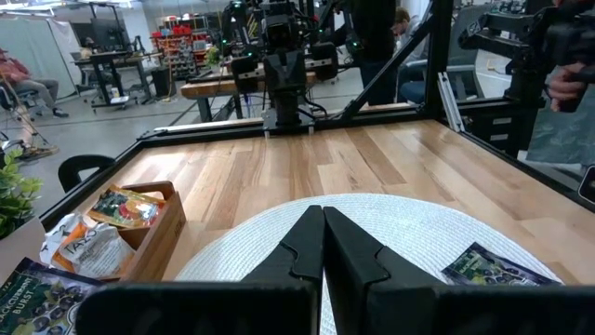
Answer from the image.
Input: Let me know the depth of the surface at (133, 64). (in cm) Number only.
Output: 425.7
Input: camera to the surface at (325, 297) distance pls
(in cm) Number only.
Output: 28.0
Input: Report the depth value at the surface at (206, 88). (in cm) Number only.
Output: 175.1
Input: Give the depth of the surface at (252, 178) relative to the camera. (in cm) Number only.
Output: 53.9
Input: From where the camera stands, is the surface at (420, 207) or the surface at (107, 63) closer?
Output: surface at (420, 207)
